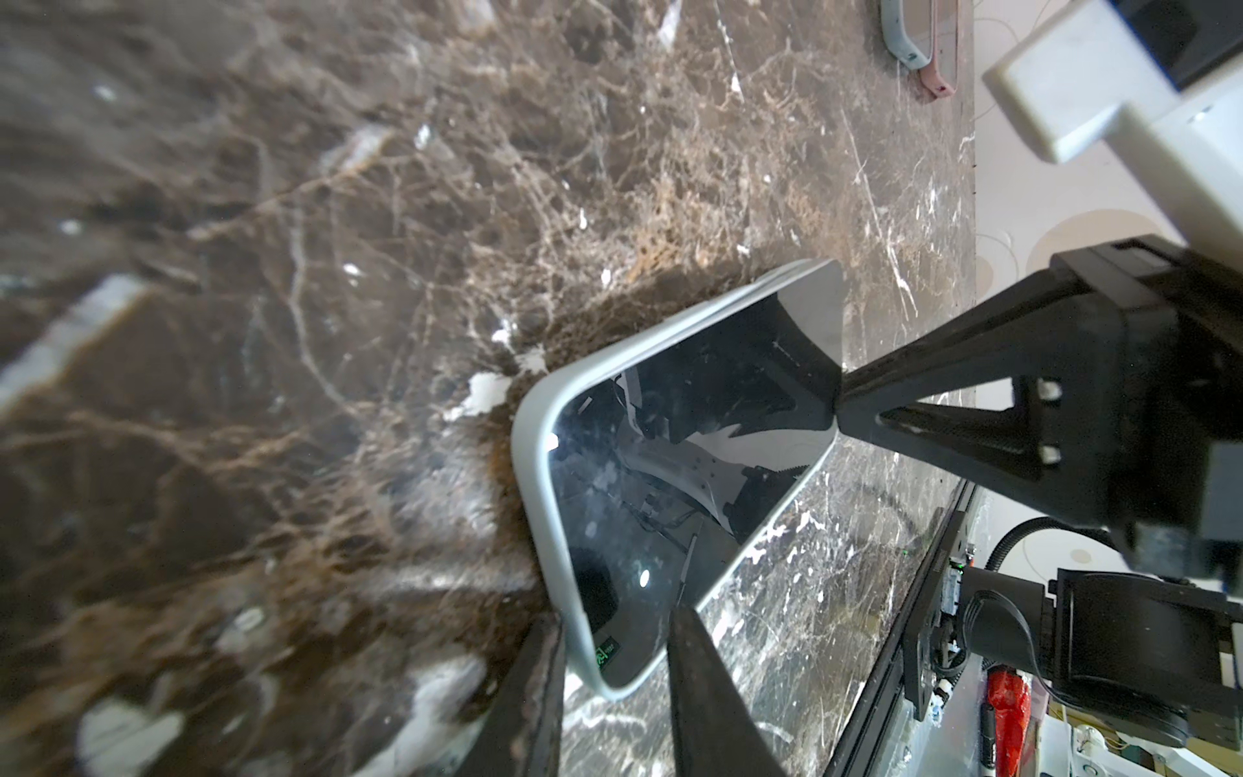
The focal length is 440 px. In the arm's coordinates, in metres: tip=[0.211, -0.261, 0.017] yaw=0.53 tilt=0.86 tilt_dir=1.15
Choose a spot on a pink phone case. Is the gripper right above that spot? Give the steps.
Pink phone case: at (939, 85)
Where the gripper would land: (601, 634)
Gap right in the image ≈ 0.323 m
Gap up in the image ≈ 0.255 m
Image right, in the arm's axes = (cos(yaw), sin(yaw)) = (cos(0.53), sin(0.53)) = (0.863, 0.506)
Image up, in the arm's axes = (-sin(yaw), cos(yaw)) = (-0.506, 0.863)
Move = gap right × image right + gap up × image up = 0.323 × (0.863, 0.506) + 0.255 × (-0.506, 0.863) = (0.150, 0.384) m
New position = tip + move = (0.211, -0.261) + (0.150, 0.384) = (0.361, 0.123) m
Distance to move = √(0.150² + 0.384²) = 0.412 m
Lined up (within 0.02 m)? 0.412 ≥ 0.02, so no
